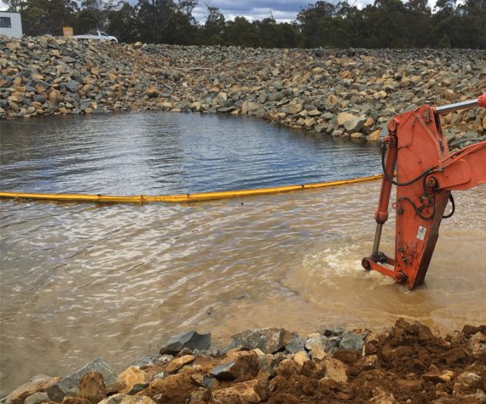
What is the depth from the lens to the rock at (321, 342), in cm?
423.4
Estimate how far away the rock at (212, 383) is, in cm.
362.9
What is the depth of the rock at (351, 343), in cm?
415.2
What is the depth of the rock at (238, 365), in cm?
371.3
